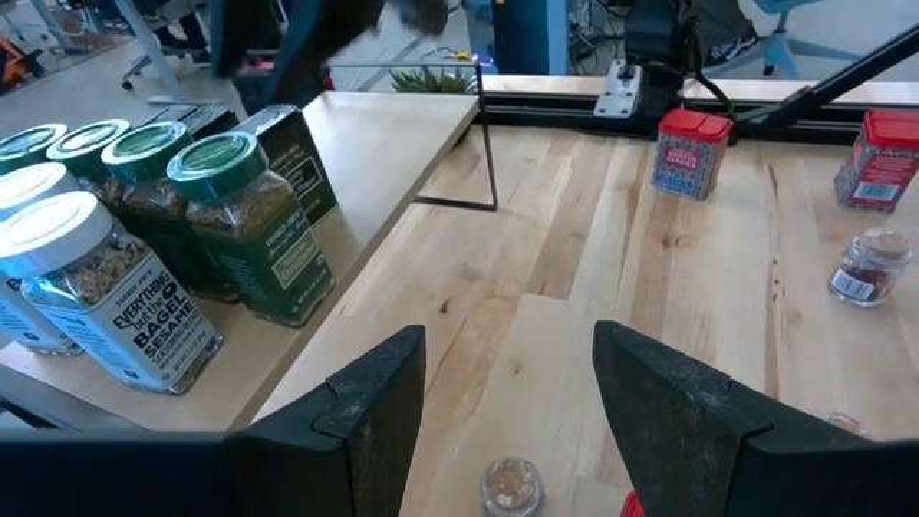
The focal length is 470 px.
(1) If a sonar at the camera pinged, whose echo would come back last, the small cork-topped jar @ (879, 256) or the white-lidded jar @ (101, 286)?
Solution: the small cork-topped jar
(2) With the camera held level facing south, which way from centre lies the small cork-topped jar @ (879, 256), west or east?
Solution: west
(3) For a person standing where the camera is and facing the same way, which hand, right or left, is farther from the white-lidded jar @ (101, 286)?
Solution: right
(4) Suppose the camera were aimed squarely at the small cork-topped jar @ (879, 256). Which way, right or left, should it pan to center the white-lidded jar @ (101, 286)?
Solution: left
